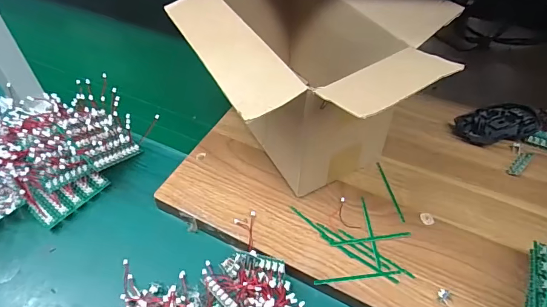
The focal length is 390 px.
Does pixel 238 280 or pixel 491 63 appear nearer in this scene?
pixel 238 280

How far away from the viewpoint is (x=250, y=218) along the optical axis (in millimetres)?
444

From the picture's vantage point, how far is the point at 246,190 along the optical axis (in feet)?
1.549

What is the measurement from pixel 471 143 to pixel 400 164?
0.104 metres

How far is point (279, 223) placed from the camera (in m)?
0.440

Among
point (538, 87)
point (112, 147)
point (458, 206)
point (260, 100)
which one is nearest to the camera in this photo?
point (260, 100)

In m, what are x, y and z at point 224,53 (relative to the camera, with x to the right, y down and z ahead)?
(-0.050, -0.101, 0.382)

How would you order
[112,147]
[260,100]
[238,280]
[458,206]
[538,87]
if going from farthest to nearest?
[538,87], [112,147], [458,206], [238,280], [260,100]

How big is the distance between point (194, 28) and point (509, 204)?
407mm

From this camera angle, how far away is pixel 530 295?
364 millimetres

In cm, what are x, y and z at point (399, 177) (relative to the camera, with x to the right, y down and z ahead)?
(15.3, 2.9, 47.7)

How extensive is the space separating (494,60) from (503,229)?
0.353 meters

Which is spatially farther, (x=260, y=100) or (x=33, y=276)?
(x=33, y=276)

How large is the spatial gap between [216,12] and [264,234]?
254 mm

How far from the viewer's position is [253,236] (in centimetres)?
42.8

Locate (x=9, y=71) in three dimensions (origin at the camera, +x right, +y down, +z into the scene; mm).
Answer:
(-383, -119, 546)

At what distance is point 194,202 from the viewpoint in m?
0.461

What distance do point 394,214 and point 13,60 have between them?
56.0cm

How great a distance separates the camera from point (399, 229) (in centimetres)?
42.7

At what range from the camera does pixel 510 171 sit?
476mm

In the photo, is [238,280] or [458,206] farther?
[458,206]

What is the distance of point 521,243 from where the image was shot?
1.353 feet

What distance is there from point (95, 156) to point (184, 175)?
0.382 feet
